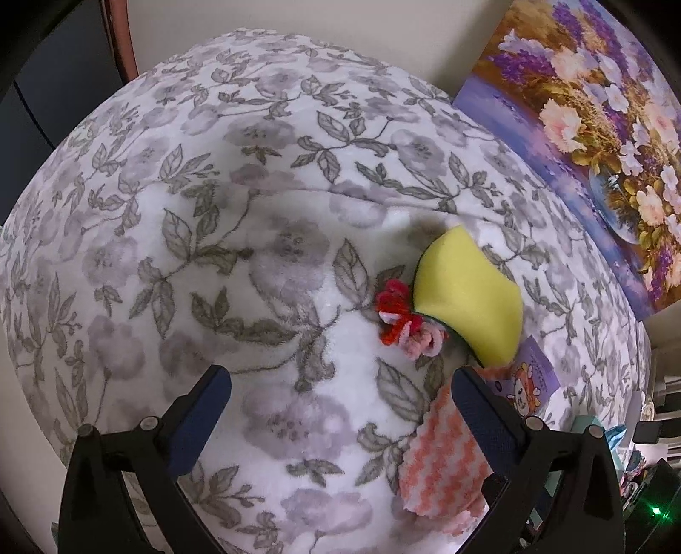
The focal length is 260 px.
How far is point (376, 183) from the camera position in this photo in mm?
218

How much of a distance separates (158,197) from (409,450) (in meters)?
0.292

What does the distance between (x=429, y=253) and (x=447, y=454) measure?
0.137 m

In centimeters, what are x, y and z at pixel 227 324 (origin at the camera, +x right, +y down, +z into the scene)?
(-7.7, 2.2, 16.7)

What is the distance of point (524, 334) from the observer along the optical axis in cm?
20.3

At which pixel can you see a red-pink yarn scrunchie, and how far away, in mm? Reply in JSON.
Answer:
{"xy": [404, 324], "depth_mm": 168}

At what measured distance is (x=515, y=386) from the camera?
15.0 cm

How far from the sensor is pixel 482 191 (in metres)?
0.242

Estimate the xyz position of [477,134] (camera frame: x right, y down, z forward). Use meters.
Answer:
(0.191, -0.219, 0.276)

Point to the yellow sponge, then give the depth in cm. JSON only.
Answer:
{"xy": [468, 298], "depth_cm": 15.1}

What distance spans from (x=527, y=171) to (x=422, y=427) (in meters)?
0.365

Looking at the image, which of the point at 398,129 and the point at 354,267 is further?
the point at 398,129

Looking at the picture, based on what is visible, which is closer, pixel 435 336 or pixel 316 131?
pixel 435 336

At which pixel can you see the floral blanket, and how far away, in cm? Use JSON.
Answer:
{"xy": [264, 239], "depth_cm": 18.5}

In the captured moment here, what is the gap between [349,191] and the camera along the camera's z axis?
0.211 metres

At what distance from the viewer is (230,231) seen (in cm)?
18.3

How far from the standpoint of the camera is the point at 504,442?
6.1 centimetres

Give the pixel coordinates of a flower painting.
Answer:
(596,128)

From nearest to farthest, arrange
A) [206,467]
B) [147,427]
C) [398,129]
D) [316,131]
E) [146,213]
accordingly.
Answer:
[147,427]
[206,467]
[146,213]
[316,131]
[398,129]

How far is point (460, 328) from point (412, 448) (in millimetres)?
92

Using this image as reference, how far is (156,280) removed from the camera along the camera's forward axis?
16.5 centimetres
